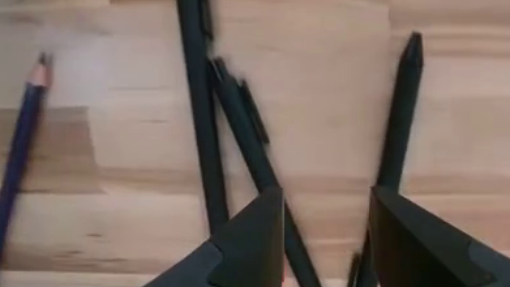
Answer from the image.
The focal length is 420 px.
If the thin dark stick at <39, 77> were pushed directly away from the black pen at <410, 67>, would it move to the right or left in the image? -> left
Is the left half of the image free of the black pen at <410, 67>? -> yes
